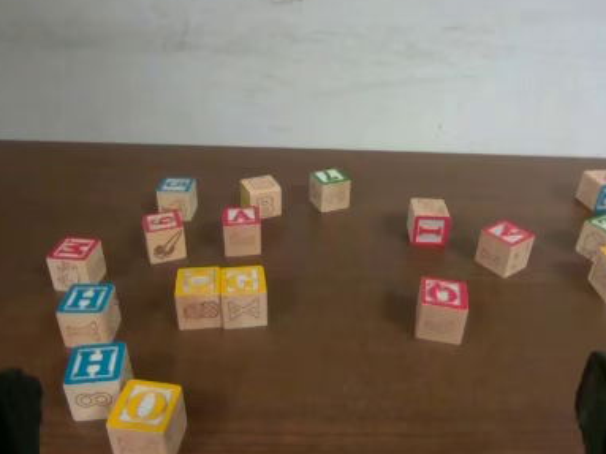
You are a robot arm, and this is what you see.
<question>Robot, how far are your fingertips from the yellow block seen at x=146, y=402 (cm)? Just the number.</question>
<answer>19.3</answer>
